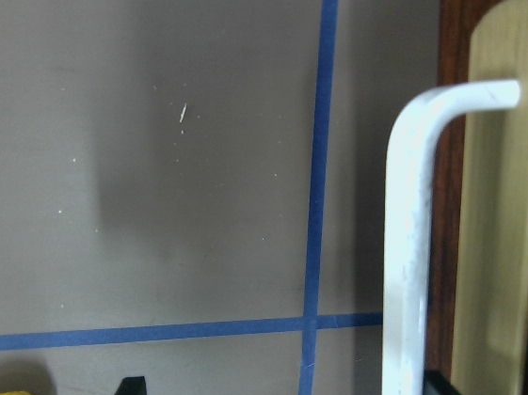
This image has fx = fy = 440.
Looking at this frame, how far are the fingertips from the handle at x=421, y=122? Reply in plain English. From the end effector fingertips to the handle at x=421, y=122 it is 10.2 cm.
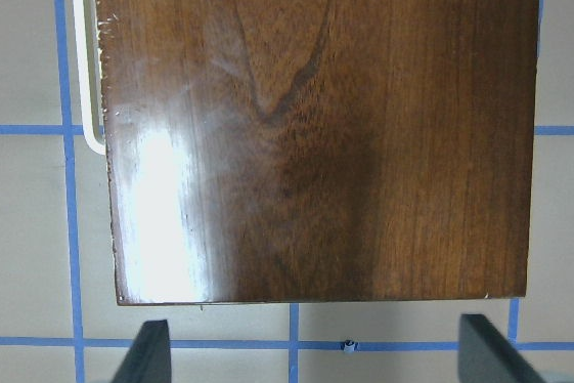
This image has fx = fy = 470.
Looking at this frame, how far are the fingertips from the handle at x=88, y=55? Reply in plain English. From the end effector fingertips to the handle at x=88, y=55 it is 26.1 cm.
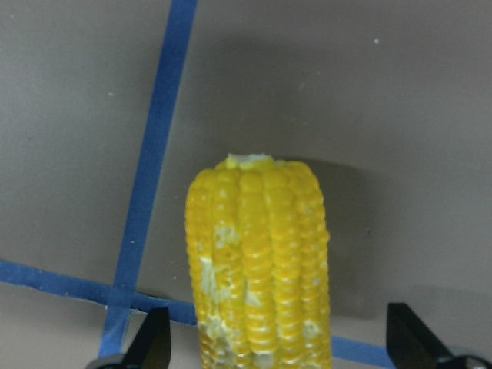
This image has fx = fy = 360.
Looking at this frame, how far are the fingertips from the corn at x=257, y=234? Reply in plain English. From the end effector fingertips to the corn at x=257, y=234 it is 6.8 cm.
